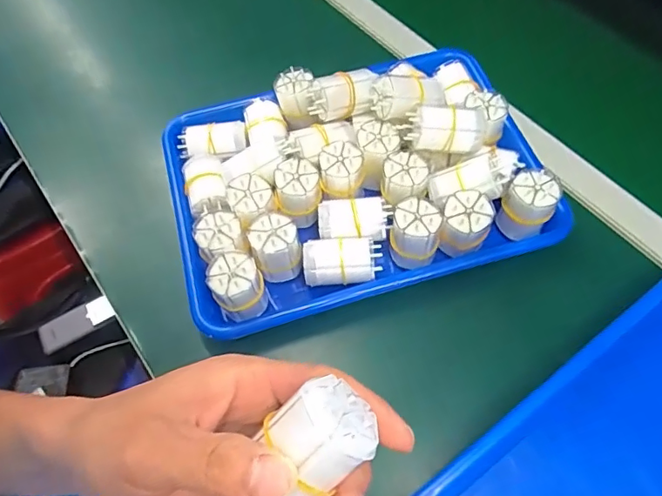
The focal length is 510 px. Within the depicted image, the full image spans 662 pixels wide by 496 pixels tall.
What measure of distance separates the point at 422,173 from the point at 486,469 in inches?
9.18

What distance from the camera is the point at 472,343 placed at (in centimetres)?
42.3

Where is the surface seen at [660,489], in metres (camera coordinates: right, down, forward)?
(0.232, 0.170, 0.359)

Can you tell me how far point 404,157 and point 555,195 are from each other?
0.126 meters

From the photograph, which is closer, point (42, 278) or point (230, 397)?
point (230, 397)

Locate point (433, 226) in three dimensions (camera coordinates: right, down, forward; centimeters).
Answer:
(8.0, -1.7, 40.1)

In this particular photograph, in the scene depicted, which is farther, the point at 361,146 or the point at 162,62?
the point at 162,62

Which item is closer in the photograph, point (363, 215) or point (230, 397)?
point (230, 397)

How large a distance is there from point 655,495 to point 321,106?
1.297 ft

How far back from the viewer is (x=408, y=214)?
406 mm

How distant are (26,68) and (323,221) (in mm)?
480

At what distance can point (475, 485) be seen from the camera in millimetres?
364

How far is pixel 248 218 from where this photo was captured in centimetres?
41.2

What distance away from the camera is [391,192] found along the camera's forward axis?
0.436 metres

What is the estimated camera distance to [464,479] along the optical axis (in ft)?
1.168

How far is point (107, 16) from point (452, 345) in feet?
3.314

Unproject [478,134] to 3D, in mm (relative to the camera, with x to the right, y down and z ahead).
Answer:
(125, -96, 430)

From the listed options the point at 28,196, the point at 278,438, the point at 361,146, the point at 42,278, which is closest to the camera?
the point at 278,438

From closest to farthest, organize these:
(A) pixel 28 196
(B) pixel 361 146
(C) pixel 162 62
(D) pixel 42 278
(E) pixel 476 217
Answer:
(E) pixel 476 217 → (B) pixel 361 146 → (A) pixel 28 196 → (D) pixel 42 278 → (C) pixel 162 62

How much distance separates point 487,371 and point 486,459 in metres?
0.078

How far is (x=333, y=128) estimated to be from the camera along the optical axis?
18.66 inches

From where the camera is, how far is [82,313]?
0.767 metres

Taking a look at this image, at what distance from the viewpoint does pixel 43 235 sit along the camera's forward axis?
2.626 ft
